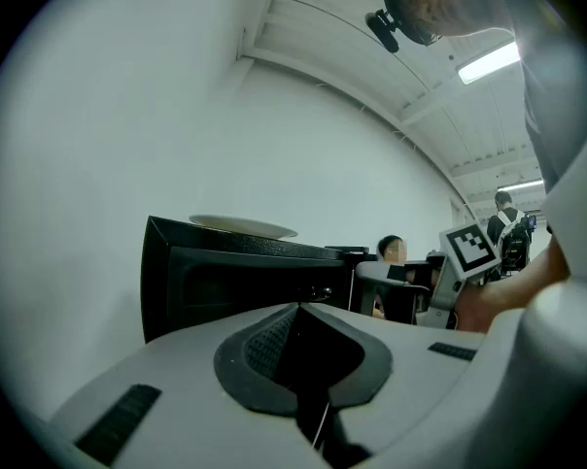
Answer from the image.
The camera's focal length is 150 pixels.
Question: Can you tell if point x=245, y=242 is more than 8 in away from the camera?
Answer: no

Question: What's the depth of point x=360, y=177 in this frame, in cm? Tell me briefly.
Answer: The z-distance from the camera to point x=360, y=177 is 116.7 cm.

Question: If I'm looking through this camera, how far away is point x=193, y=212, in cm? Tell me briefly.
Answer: Measured from the camera, point x=193, y=212 is 75.1 cm away.

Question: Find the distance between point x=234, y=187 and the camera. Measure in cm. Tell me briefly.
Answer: Point x=234, y=187 is at a depth of 84.5 cm.

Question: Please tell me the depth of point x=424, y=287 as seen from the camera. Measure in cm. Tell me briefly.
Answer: Point x=424, y=287 lies at roughly 13.3 cm from the camera.

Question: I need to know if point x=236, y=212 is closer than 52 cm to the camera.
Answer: no

